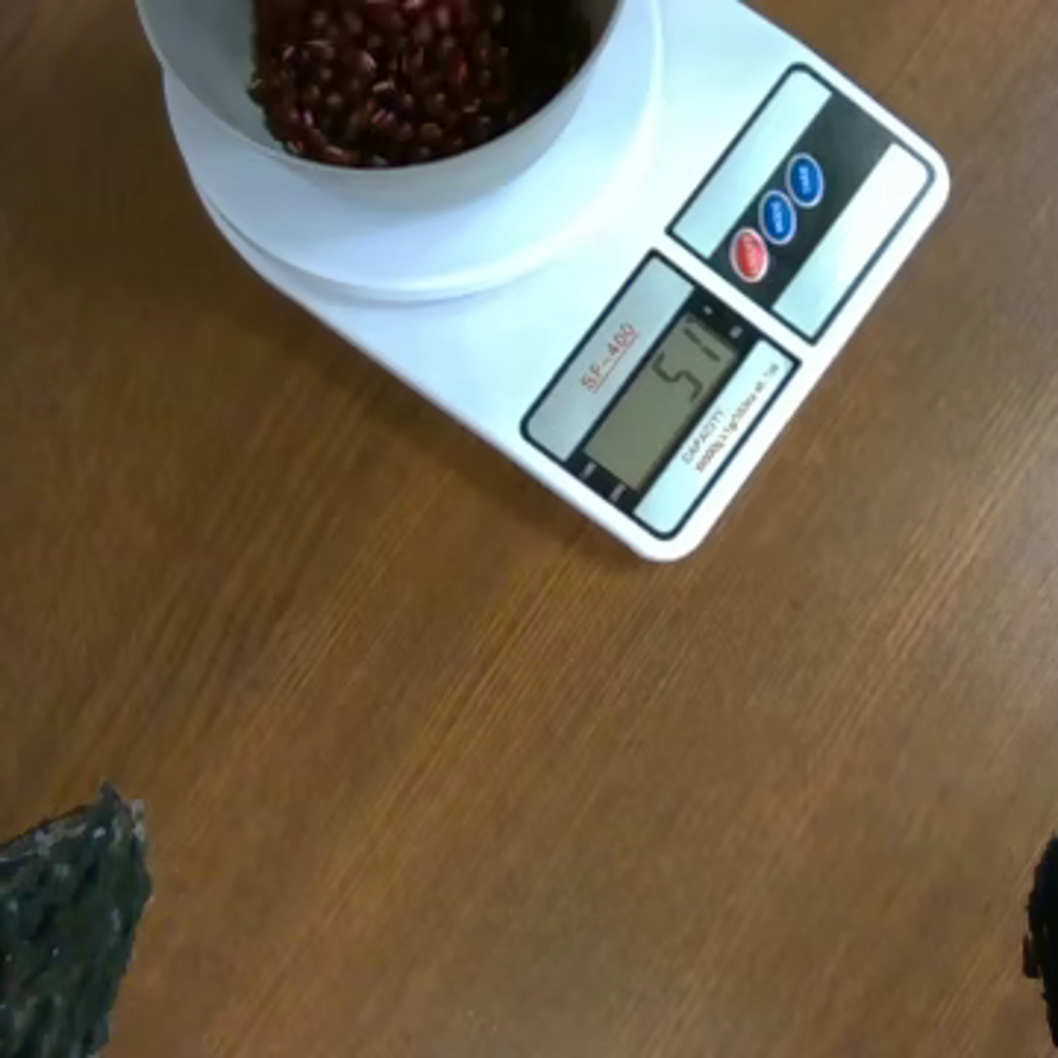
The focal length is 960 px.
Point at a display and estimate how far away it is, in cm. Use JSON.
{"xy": [692, 365], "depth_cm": 28.2}
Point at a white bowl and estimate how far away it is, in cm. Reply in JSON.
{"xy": [195, 54], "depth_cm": 23.9}
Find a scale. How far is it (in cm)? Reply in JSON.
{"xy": [618, 304], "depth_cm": 28.0}
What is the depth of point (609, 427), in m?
0.28
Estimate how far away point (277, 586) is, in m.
0.29
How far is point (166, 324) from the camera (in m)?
0.30
